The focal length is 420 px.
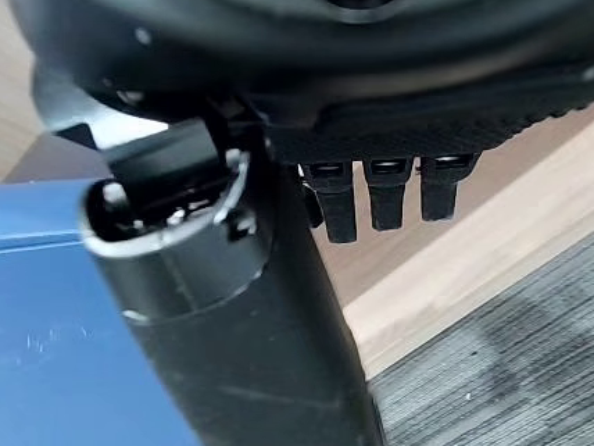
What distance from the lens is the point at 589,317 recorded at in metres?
0.528

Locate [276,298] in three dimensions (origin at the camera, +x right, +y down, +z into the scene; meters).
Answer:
(-0.003, 0.012, 0.064)

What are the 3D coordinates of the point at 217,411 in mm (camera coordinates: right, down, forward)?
(-14, 34, 72)

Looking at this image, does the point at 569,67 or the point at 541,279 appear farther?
the point at 541,279

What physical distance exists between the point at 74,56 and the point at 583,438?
0.646 metres

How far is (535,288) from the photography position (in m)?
0.587

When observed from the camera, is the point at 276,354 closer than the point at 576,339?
Yes

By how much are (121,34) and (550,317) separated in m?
0.656

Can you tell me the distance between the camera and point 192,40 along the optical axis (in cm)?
4.6

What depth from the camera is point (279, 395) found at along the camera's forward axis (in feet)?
0.237

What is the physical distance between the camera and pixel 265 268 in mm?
62

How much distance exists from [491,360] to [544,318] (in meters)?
0.097

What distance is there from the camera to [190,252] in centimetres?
5.8

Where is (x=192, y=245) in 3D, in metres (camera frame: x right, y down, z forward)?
(-0.014, 0.003, 0.058)

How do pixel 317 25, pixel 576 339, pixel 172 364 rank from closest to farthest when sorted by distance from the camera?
1. pixel 317 25
2. pixel 172 364
3. pixel 576 339

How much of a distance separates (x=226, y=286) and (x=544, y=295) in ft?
2.114

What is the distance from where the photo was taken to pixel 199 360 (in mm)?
65

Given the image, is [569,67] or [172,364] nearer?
[569,67]

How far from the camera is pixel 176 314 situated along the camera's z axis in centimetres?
6.1

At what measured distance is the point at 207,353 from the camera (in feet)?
0.213

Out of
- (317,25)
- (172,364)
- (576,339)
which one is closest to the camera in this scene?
(317,25)

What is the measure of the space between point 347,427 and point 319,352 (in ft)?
0.074
